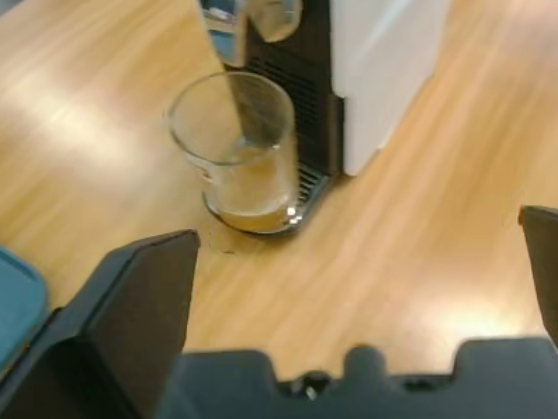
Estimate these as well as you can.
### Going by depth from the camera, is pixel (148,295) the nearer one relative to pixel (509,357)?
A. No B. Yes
A

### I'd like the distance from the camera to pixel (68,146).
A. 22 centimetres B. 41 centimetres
B

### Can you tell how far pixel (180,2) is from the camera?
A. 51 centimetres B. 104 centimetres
A

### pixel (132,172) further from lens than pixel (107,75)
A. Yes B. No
B

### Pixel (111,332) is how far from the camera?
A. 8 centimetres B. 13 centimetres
A

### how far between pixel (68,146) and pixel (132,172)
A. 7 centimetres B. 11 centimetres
A

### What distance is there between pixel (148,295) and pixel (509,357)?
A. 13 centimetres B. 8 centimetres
B

